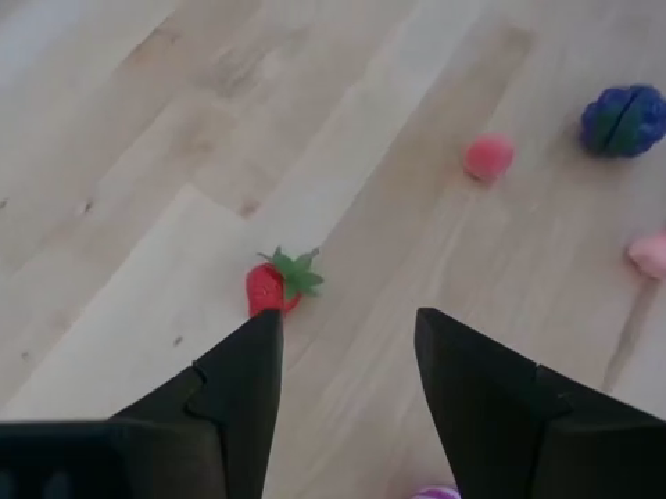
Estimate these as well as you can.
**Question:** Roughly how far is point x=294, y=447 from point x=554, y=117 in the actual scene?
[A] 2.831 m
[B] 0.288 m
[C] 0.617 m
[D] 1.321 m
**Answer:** [B] 0.288 m

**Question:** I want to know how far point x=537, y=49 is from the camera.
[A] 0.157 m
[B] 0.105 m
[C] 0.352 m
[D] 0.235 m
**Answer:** [C] 0.352 m

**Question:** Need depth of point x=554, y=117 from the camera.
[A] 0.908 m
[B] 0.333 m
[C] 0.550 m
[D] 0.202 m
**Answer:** [B] 0.333 m

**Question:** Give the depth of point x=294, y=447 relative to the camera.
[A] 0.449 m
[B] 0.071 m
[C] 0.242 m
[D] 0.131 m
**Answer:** [C] 0.242 m

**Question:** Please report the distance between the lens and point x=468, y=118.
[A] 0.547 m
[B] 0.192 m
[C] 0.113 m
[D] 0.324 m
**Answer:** [D] 0.324 m

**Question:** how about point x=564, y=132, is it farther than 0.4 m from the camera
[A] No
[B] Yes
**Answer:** [A] No

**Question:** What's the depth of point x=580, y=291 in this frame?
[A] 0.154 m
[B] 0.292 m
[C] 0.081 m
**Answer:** [B] 0.292 m

